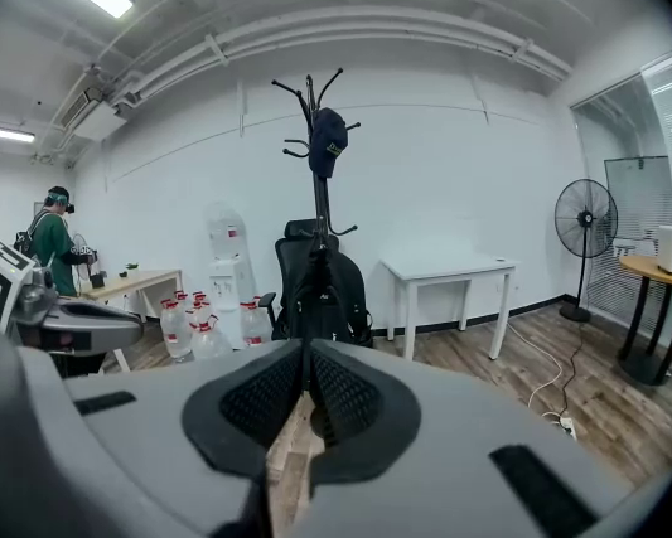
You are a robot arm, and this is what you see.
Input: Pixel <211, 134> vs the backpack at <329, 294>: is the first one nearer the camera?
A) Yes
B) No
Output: B)
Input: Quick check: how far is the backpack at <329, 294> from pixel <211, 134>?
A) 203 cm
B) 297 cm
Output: A)
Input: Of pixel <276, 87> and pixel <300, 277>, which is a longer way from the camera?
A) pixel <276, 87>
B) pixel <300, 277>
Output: A)
